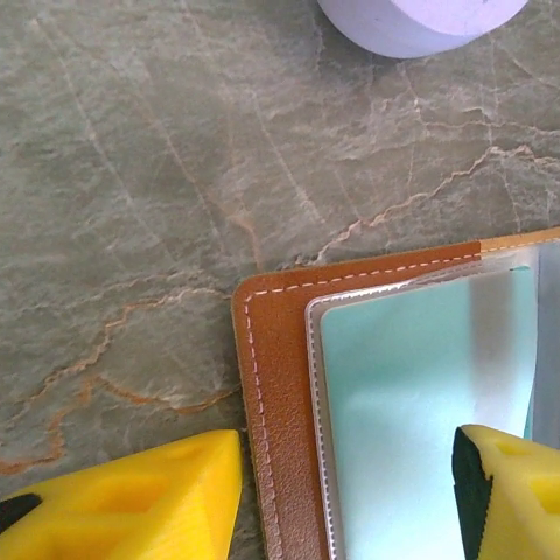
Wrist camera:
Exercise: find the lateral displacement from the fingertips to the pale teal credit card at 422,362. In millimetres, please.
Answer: right 16
